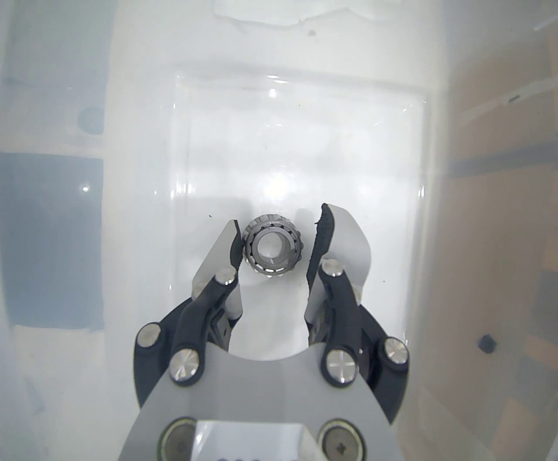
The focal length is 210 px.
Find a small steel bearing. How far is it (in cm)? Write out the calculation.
Pixel: (272, 240)
Opposite edges: (270, 214), (276, 275)
Span in the image = sqrt((276 - 270)**2 + (275 - 214)**2) = 61 px
True span ~ 3.5 cm
Depth = focal length * true span / span in the image = 210 * 3.5 / 61 = 12.0 cm
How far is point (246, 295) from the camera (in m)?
0.138
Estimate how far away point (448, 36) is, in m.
0.135
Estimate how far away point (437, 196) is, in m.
0.134
